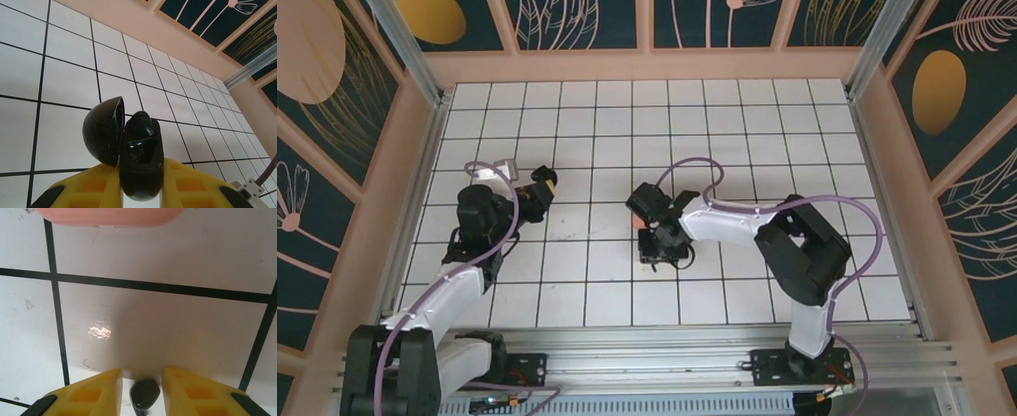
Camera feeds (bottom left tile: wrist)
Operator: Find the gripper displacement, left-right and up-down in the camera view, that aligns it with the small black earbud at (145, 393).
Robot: Right by 0.2 cm; down by 0.5 cm
